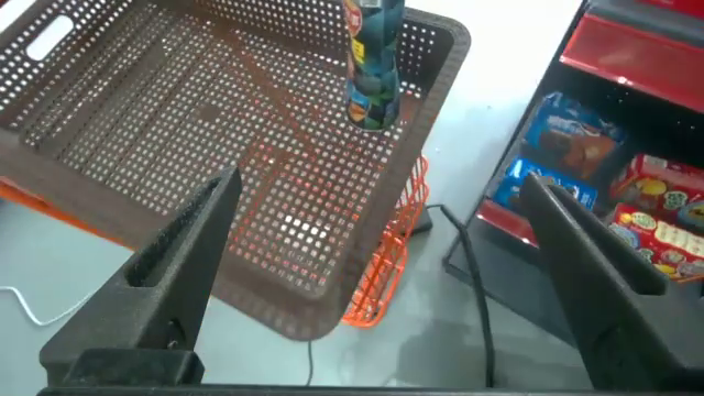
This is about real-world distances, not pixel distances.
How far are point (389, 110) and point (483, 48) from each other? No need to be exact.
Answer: Approximately 1.21 m.
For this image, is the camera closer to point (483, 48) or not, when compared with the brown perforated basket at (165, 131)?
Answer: no
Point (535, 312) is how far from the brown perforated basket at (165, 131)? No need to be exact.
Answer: About 0.96 m, straight-line.
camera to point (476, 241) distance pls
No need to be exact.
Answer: Approximately 1.04 m.
